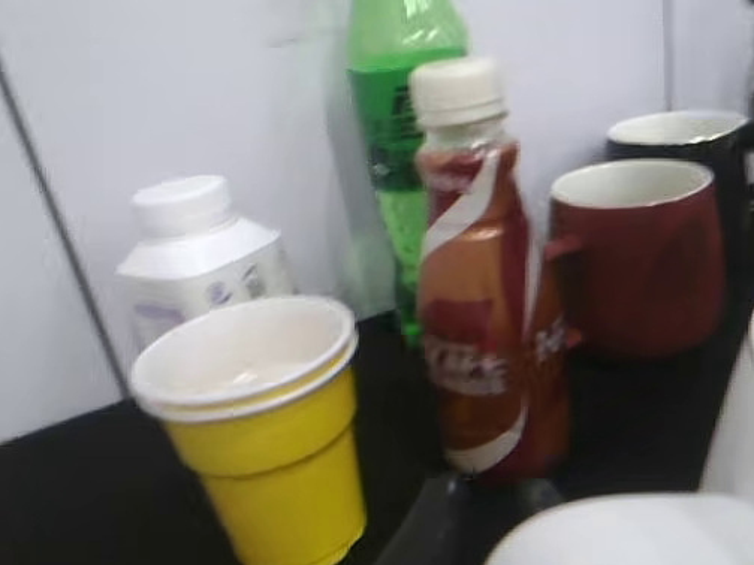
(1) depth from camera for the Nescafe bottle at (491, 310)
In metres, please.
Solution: 0.259 metres
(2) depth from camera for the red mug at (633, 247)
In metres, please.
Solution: 0.336 metres
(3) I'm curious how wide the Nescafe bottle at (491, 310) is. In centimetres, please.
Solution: 4.6 centimetres
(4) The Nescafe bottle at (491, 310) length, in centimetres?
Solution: 15.3 centimetres
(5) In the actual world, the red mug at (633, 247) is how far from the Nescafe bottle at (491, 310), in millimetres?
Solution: 107 millimetres
